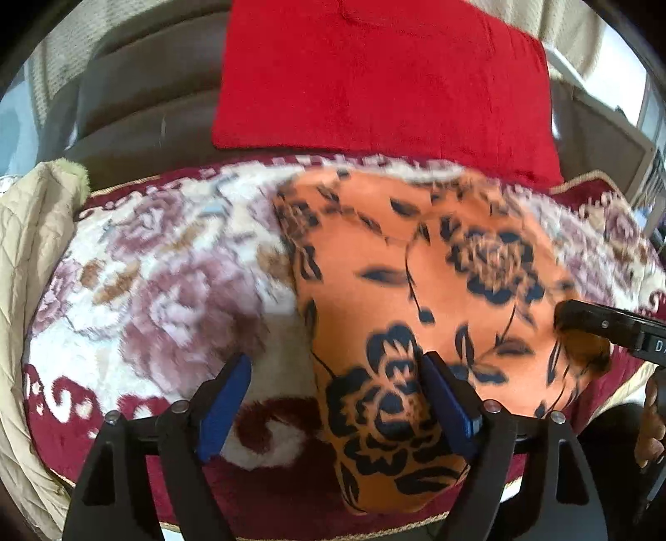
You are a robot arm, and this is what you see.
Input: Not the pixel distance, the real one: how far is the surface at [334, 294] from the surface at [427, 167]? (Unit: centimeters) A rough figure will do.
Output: 32 cm.
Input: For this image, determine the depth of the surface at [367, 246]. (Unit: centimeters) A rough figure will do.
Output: 16 cm.
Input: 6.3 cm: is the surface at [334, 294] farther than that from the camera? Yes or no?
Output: Yes.
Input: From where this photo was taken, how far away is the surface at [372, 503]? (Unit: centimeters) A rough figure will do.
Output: 8 cm.
